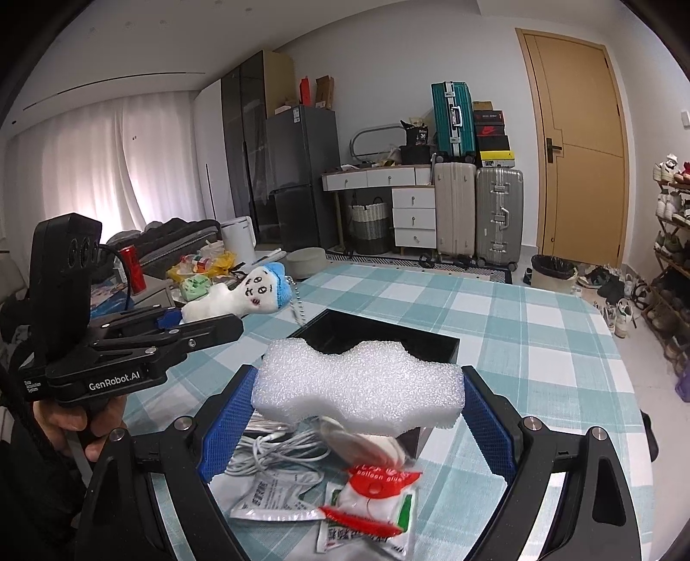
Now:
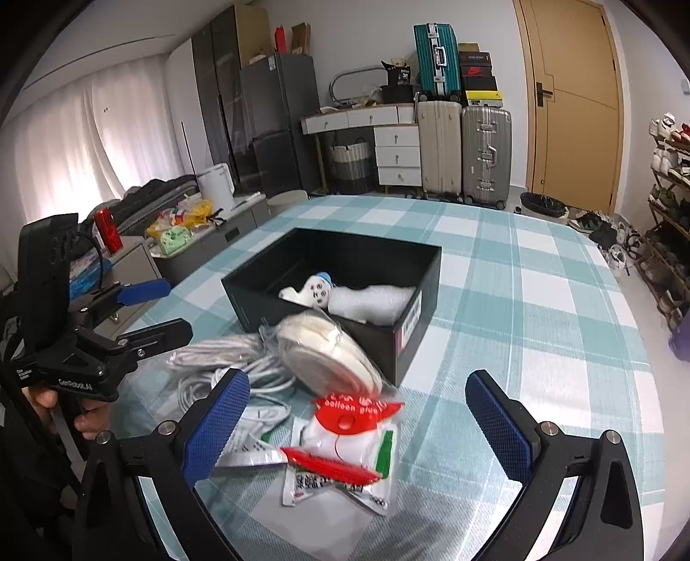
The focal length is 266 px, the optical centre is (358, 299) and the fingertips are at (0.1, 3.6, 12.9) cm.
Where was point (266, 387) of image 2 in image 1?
[304, 456]
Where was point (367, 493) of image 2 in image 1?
[390, 543]
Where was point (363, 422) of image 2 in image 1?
[389, 489]
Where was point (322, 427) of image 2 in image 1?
[355, 492]
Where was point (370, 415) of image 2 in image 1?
[395, 483]
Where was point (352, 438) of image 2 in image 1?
[381, 501]
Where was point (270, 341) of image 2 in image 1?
[313, 421]
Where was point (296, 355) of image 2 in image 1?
[335, 435]
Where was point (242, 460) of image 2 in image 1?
[283, 516]
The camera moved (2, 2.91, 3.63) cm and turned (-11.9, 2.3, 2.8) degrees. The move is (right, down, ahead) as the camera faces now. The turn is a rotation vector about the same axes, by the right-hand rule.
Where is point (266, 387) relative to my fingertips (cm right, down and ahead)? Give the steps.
In image 1: (304, 456)
Lens distortion: large, but it mostly cancels out here
Without the rotation = (304, 456) rotated by (11.9, -2.3, -2.8) degrees = (304, 392)
Parallax in x = 304 - 266 = 38 px
Pixels from centre = 304 - 358 = -54 px
Depth = (focal length × move right - pixels from centre × move ahead) / parallax = (266 × 2 - (-54) × 3.63) / 38 = (532 - (-196.02)) / 38 = 728.02 / 38 = 19.2 cm
Right of the camera ≈ -7.2 cm
Down from the camera ≈ 7.0 cm
Offset = (right, down, depth) - fingertips = (-7.2, 7.0, 19.2) - (0.1, 3.6, 12.9) = (-7.3, 3.4, 6.3) cm
If I closed now, would that point be between the fingertips? no
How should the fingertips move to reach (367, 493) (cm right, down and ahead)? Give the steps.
In image 1: (390, 543)
Lens distortion: too large to triangulate
Depth ≈ 12.9 cm
Right of the camera ≈ 0.6 cm
Down from the camera ≈ 11.8 cm
Offset = (right, down, depth) - fingertips = (0.6, 11.8, 12.9) - (0.1, 3.6, 12.9) = (0.5, 8.2, 0.0) cm
If I closed now, would that point be between the fingertips? no
